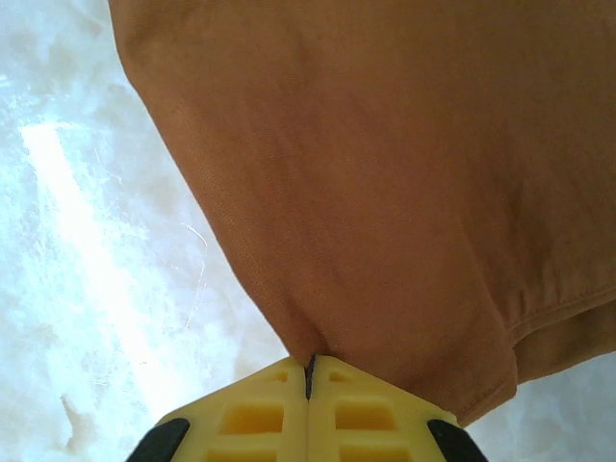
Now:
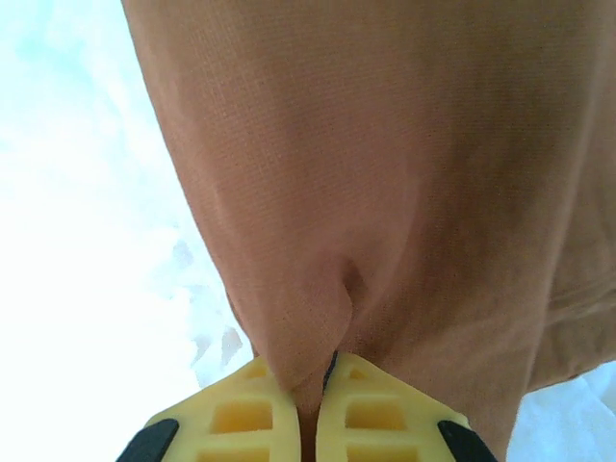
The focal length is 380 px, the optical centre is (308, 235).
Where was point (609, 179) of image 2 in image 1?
out of view
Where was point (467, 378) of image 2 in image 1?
out of view
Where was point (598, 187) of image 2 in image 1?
out of view
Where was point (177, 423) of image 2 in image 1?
on the gripper
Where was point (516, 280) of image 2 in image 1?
out of view
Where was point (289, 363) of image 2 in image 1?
moved
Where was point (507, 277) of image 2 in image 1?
out of view
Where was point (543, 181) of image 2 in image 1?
out of view
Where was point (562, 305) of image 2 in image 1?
out of view
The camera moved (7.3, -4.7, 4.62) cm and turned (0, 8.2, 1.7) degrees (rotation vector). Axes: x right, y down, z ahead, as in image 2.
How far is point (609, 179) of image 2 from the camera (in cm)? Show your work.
Same point in image 1: out of view, so can't triangulate
Depth ≈ 16.2 cm
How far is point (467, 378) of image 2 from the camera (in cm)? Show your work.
Same point in image 1: out of view, so can't triangulate
Depth ≈ 15.4 cm
